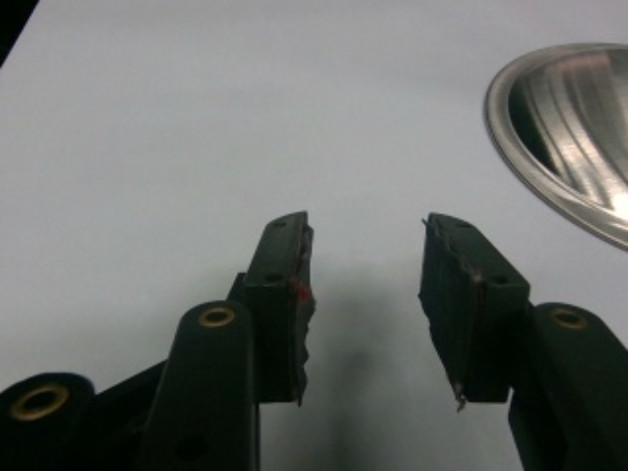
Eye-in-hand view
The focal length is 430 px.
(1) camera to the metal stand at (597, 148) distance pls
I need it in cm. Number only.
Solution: 16.6
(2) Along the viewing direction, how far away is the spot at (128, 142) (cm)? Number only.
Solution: 17.8
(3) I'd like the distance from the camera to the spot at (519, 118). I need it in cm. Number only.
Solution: 17.8
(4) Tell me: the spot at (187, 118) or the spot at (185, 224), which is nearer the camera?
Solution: spot at (185, 224)
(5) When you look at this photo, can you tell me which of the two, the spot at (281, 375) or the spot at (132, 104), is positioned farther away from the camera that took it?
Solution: spot at (132, 104)
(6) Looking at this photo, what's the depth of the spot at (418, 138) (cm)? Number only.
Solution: 17.9
